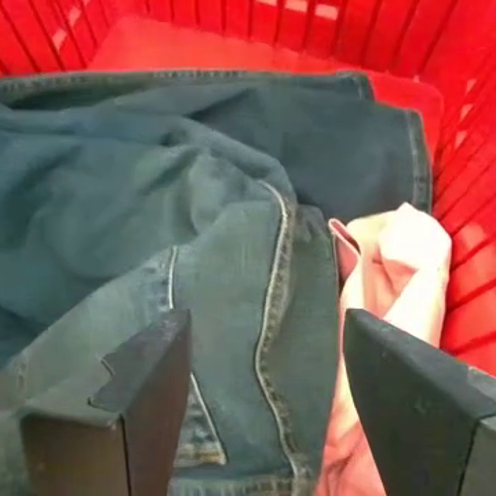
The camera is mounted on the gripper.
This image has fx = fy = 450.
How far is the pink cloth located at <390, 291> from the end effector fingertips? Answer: Around 22.6 cm, I'd say.
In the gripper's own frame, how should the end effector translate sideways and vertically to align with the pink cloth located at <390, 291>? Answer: You'd move 10.2 cm to the right and 7.6 cm down.
